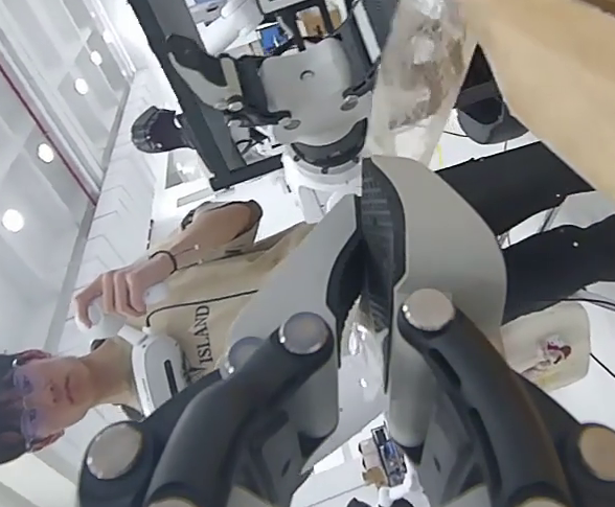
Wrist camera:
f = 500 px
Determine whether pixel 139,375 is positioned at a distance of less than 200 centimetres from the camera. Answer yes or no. Yes
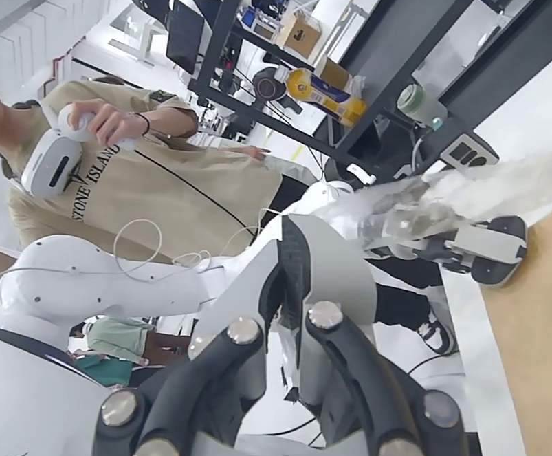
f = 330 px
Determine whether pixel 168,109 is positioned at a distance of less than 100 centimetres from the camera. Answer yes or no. Yes
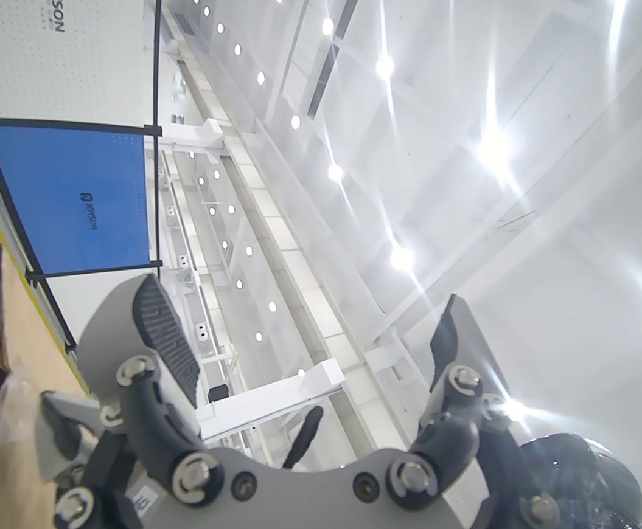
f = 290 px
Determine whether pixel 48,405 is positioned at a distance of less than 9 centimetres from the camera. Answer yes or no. No
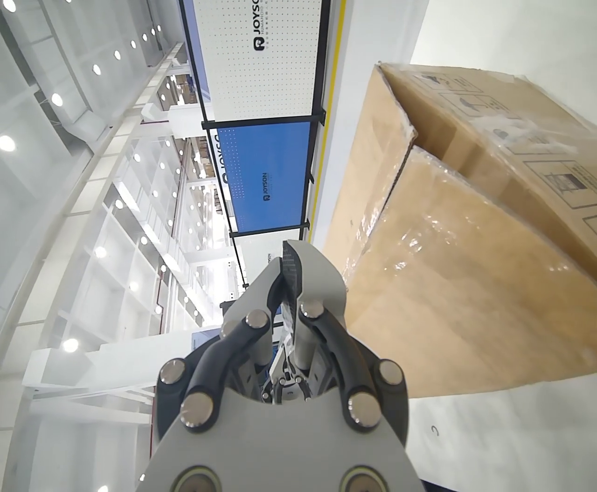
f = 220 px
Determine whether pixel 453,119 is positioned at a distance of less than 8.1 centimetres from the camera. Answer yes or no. No
